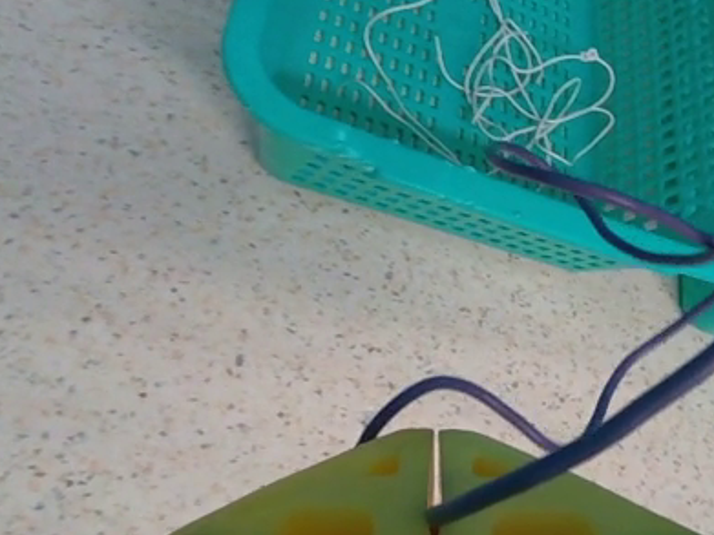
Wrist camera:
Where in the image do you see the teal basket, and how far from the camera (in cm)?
(391, 165), 25cm
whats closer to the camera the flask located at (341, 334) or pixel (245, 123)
I don't see the flask anywhere in the frame.
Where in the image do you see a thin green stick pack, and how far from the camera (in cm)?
I can't see the thin green stick pack here.
